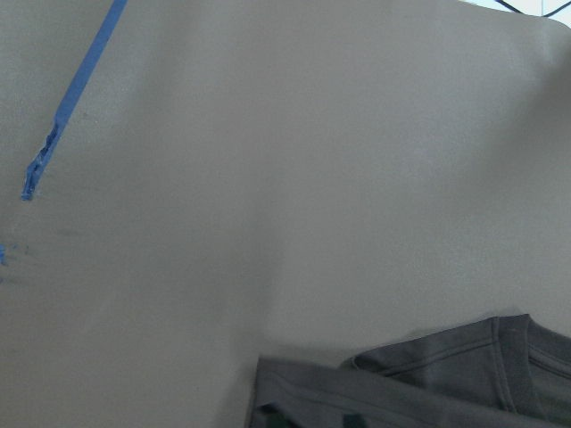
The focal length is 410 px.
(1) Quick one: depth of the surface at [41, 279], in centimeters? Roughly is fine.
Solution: 24 cm
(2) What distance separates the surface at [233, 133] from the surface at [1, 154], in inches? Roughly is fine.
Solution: 6 in
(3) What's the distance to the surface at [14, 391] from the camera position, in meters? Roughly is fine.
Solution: 0.22 m
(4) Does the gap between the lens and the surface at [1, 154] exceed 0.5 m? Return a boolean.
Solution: False
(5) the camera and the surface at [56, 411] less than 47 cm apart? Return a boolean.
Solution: True
